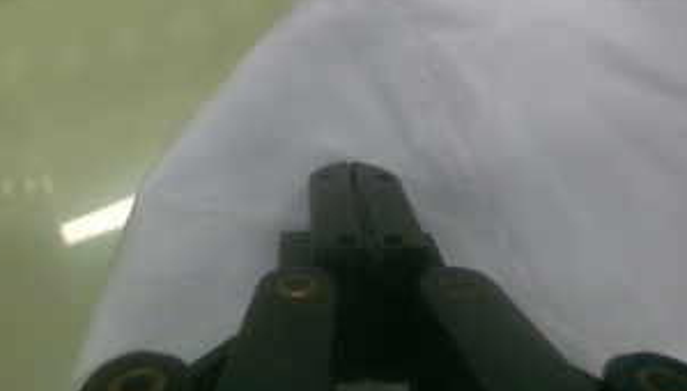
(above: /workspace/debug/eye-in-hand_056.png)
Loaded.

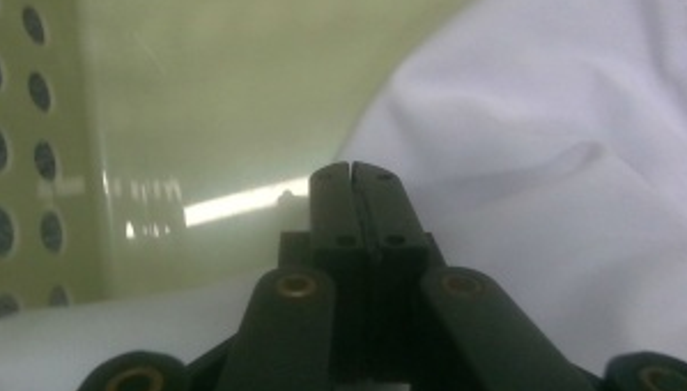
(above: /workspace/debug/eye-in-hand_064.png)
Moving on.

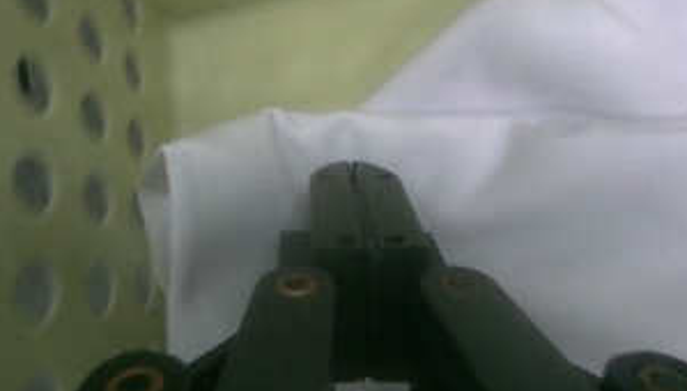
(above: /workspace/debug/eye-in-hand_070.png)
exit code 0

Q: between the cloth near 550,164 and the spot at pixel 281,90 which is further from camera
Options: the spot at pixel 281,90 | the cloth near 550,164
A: the spot at pixel 281,90
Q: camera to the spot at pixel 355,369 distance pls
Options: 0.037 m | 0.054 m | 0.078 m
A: 0.078 m
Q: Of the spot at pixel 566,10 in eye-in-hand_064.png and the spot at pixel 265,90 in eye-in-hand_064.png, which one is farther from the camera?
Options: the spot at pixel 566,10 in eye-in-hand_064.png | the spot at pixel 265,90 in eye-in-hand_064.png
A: the spot at pixel 265,90 in eye-in-hand_064.png
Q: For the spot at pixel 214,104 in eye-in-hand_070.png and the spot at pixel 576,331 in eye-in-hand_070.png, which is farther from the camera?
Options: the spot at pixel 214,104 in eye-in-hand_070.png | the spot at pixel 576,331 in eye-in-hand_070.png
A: the spot at pixel 214,104 in eye-in-hand_070.png
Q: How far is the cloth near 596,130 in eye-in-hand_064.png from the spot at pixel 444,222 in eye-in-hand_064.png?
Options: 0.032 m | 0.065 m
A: 0.032 m
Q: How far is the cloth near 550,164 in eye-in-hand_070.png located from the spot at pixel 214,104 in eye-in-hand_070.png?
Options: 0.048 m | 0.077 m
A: 0.077 m
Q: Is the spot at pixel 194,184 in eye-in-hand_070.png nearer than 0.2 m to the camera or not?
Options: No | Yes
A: Yes
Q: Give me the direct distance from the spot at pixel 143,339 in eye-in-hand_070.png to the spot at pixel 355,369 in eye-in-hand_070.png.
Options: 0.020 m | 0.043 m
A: 0.043 m
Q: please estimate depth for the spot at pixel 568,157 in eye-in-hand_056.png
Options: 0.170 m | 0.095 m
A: 0.095 m
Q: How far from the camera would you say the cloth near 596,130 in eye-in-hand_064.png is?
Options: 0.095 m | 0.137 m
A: 0.095 m
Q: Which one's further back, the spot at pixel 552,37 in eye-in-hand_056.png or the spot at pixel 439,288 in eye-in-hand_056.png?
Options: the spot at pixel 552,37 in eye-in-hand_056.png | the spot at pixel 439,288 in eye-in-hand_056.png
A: the spot at pixel 552,37 in eye-in-hand_056.png
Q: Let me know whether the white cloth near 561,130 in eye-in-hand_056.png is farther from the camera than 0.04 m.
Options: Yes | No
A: Yes
